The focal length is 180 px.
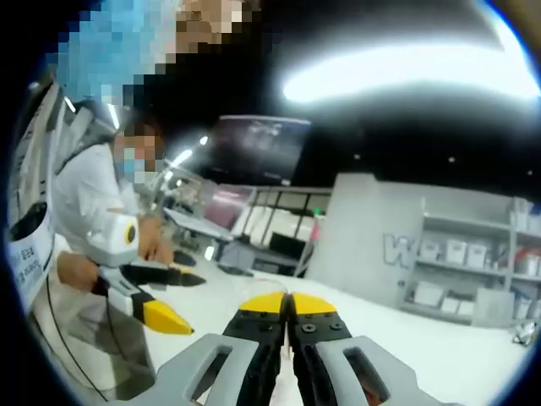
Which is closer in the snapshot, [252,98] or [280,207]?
[252,98]

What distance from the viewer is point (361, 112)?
1.934m

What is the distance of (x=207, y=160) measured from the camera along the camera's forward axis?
911mm

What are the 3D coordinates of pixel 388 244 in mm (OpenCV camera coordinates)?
(1668, 535, 2425)

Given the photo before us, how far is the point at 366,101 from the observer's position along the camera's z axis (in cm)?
174.2

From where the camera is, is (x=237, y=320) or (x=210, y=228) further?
(x=210, y=228)

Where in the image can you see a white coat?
[80, 203]

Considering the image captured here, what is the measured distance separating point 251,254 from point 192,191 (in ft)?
13.471

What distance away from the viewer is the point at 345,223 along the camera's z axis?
295.5 centimetres

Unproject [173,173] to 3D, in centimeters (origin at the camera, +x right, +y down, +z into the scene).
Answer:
(-374.4, -124.9, 533.9)

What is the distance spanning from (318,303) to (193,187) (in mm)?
6184

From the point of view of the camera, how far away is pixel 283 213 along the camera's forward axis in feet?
15.944

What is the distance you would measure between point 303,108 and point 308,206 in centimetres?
257.7

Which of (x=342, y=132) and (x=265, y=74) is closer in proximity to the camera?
(x=265, y=74)

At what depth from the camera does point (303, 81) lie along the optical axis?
4.575 feet

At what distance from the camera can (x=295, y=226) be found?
4468 millimetres

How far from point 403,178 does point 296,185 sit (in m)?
2.870

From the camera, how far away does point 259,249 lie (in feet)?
9.132
